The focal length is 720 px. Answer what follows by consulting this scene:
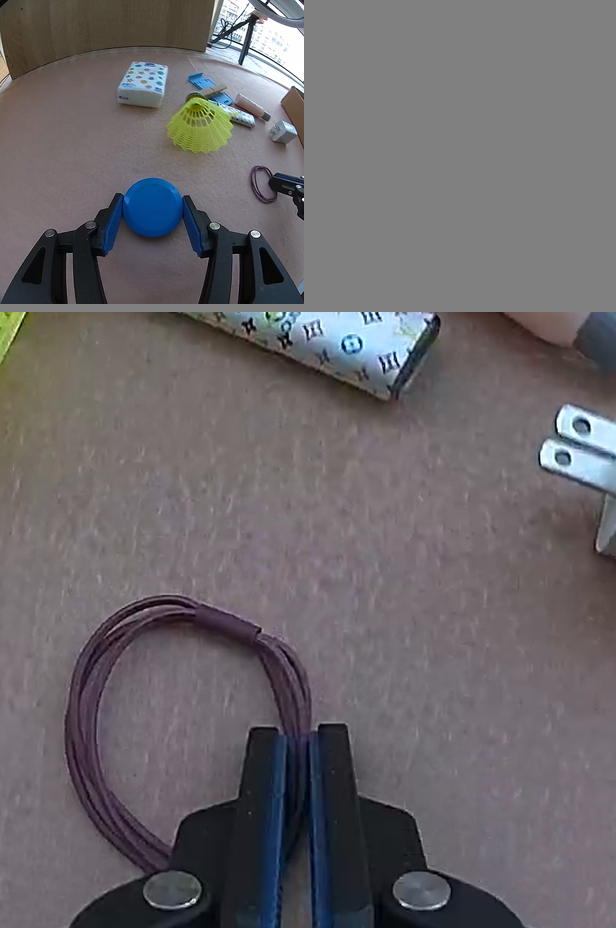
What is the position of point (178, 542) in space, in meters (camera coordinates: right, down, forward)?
(-0.026, -0.015, 0.141)

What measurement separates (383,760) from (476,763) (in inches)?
0.66

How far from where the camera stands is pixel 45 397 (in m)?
0.153

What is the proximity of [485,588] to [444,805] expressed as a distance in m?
0.041

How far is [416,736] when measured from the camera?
12.8 cm

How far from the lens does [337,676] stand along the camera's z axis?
0.132 m

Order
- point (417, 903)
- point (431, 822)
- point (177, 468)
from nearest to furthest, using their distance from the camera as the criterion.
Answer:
point (417, 903) < point (431, 822) < point (177, 468)

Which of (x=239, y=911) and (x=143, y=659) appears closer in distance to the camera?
(x=239, y=911)

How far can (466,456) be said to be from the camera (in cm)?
14.1

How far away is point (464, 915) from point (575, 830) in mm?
56

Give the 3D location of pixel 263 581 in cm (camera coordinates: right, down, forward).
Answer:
(-0.8, -0.7, 13.7)

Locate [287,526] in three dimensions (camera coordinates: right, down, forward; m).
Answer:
(-0.004, -0.018, 0.140)

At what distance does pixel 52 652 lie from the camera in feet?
0.449

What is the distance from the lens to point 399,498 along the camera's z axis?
140 mm

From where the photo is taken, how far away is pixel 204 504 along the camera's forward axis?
0.467 feet

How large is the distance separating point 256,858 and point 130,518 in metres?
0.080

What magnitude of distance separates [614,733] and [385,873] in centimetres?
6.2

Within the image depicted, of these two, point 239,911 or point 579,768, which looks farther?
point 579,768

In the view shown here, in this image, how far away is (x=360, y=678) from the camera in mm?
131

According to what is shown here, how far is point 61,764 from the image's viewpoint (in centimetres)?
13.1

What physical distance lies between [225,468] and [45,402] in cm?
4.8

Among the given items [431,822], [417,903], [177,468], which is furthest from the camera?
[177,468]

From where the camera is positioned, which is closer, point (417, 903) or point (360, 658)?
point (417, 903)
